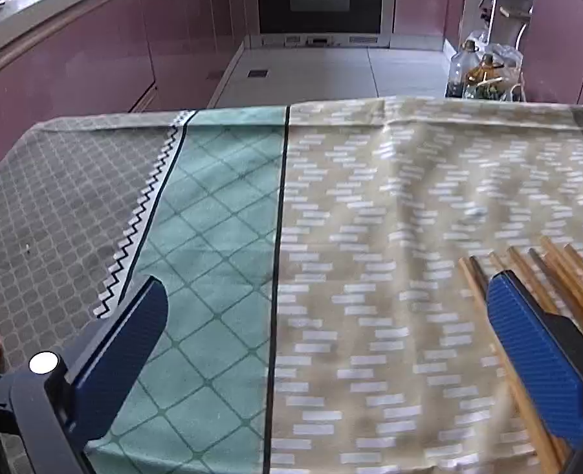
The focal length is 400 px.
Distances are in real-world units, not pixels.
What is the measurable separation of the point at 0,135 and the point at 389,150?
574 millimetres

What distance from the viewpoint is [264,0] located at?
2062mm

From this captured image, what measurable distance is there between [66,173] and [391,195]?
250 mm

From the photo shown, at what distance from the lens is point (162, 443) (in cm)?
15.3

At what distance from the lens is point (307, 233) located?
0.236 metres

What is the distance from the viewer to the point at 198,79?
4.868 feet

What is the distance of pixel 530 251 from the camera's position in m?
0.212

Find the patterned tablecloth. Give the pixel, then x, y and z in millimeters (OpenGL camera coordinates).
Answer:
[356, 238], at (38, -1, -230)

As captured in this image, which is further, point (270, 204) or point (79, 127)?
point (79, 127)

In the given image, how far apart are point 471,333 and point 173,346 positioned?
14.7 cm

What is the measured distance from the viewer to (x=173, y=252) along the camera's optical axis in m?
0.230

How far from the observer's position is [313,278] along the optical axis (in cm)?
21.4

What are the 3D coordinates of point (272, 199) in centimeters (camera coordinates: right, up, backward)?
(-1.3, 2.4, -25.7)

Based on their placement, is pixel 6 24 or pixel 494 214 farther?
pixel 6 24

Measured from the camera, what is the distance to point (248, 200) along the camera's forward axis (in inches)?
10.15

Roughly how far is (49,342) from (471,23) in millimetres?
2161

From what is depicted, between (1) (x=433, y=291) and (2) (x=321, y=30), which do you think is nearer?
(1) (x=433, y=291)

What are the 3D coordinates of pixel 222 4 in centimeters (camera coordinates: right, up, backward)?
(-36.3, 111.4, -168.9)
